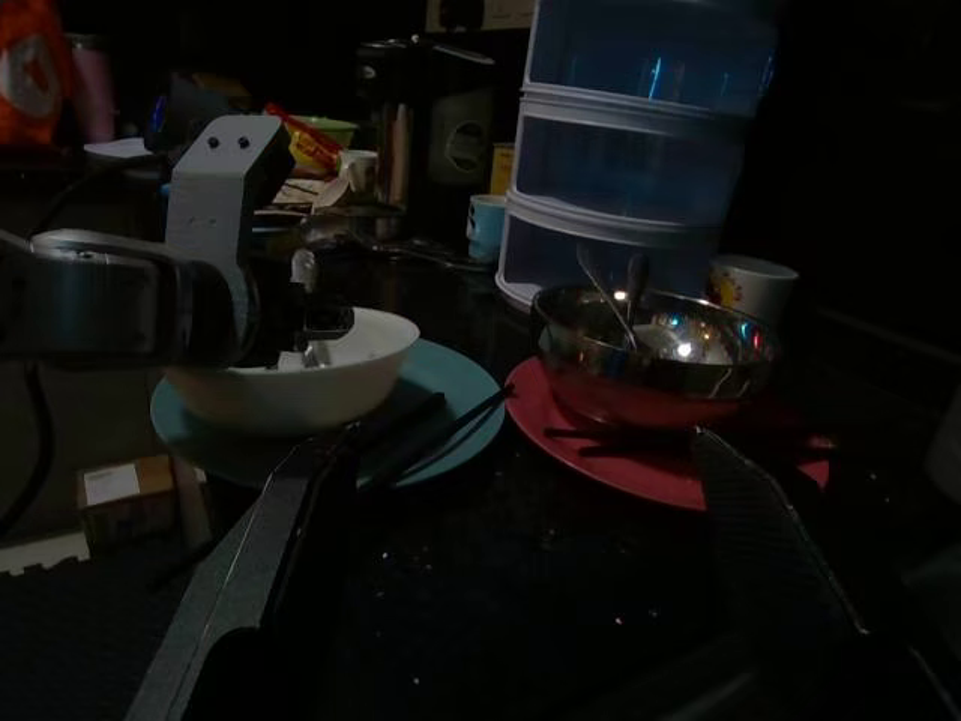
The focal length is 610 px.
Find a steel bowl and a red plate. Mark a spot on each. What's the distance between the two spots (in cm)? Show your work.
Steel bowl: at (695, 379), depth: about 34.2 cm
Red plate: at (658, 479), depth: about 35.8 cm
Difference in the image plane: about 6.3 cm
Depth difference = 35.8 - 34.2 = 1.6 cm
Total distance = sqrt(difference in the image plane^2 + depth difference^2) = sqrt(6.3^2 + 1.6^2) = 6.5 cm
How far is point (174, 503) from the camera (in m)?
0.296
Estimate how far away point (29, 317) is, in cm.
21.0
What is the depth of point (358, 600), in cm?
25.5
